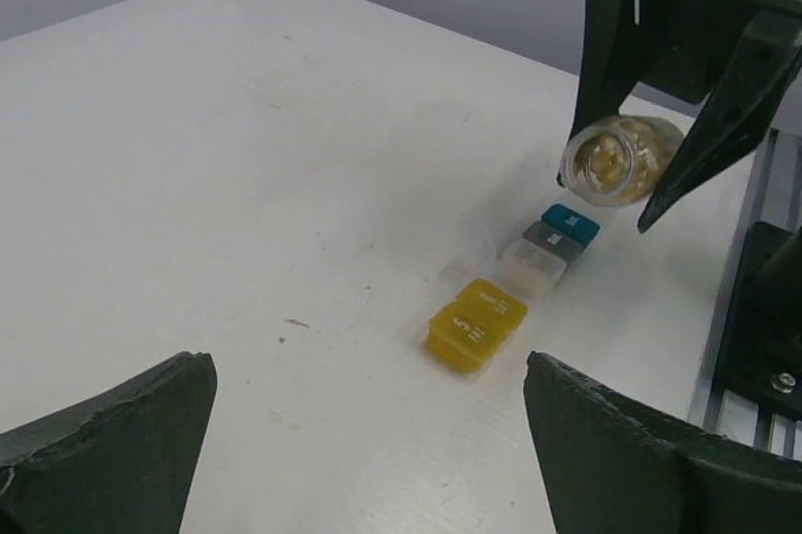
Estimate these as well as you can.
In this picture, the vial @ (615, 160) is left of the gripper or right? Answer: Right.
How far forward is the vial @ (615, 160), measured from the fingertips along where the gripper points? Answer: 15.6 cm.
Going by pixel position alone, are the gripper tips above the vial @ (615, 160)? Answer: No.
